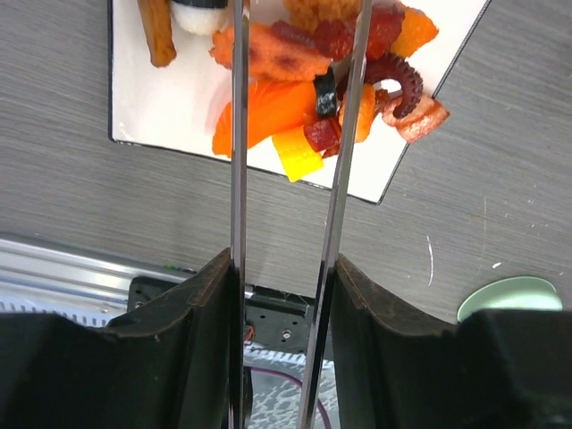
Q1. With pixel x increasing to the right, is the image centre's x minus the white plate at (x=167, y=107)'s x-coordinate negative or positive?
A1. positive

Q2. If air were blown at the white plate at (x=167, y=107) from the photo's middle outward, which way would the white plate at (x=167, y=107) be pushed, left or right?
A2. left

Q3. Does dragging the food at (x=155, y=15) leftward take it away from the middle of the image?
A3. yes

